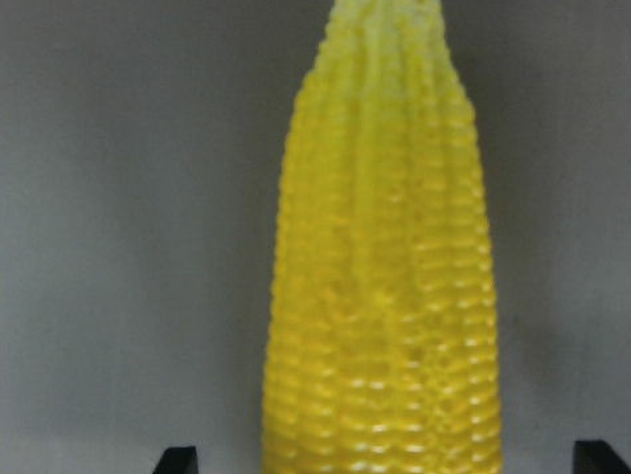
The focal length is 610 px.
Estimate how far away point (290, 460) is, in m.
0.116
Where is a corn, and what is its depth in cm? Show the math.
Pixel: (380, 438)
Endpoints: (277, 241), (488, 241)
Span in the image = 488 - 277 = 211 px
Real span ≈ 4.2 cm
Distance from the camera = focal length · real span / span in the image = 610 · 4.2 / 211 = 12.1 cm
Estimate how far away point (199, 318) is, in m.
0.158
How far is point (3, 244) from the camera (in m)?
0.159
